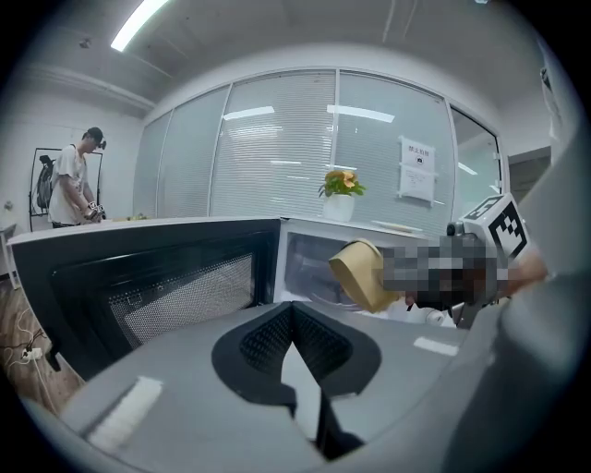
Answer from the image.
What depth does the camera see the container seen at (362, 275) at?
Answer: 170 millimetres
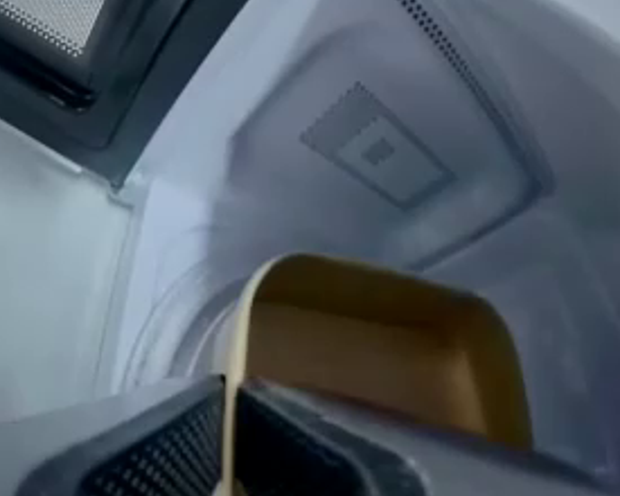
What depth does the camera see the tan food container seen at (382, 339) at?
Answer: 179 millimetres
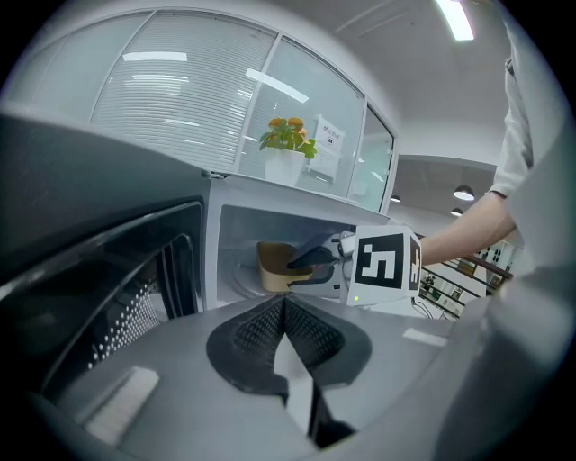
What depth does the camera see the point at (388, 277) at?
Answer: 106 millimetres
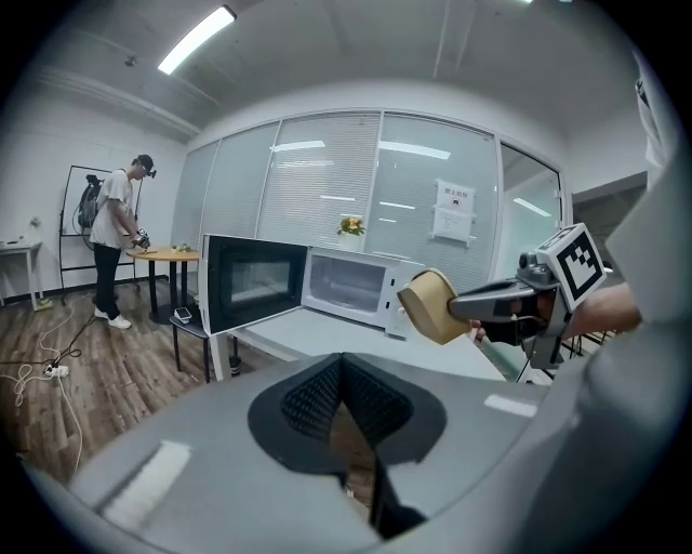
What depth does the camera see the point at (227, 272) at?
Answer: 346 millimetres
